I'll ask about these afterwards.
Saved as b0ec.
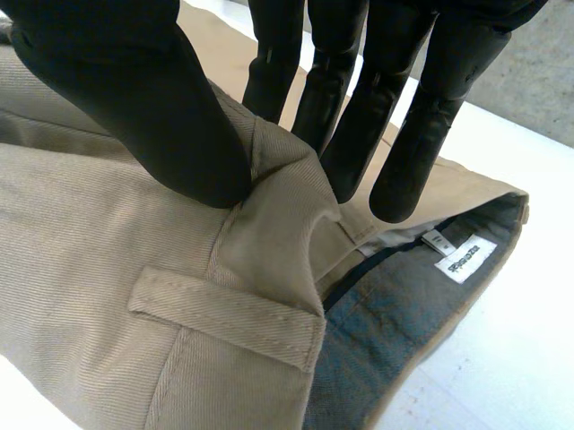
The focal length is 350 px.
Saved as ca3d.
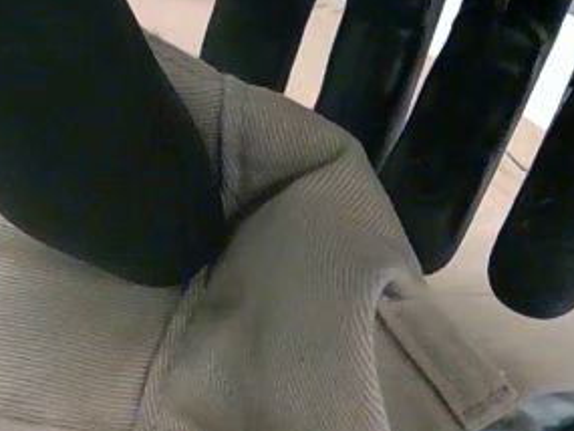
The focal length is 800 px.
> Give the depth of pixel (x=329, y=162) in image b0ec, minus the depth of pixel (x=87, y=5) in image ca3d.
6.0 cm
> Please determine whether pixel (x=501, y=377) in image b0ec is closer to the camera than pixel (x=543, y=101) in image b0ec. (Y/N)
Y
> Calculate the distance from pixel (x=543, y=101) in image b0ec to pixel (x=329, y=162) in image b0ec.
Approximately 57.0 cm
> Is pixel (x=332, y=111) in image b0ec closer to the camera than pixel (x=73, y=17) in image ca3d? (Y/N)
N
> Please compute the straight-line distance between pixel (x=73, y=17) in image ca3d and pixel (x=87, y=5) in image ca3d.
Approximately 0.2 cm
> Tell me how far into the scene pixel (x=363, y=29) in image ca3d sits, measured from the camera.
Approximately 14.1 cm
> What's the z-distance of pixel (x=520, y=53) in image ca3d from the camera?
Approximately 12.4 cm
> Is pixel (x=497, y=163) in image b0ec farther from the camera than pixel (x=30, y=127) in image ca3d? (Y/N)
Y
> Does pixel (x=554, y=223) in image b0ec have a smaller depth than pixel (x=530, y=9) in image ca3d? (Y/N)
N
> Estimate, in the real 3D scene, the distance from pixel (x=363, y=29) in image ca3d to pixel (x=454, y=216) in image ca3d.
Approximately 3.7 cm
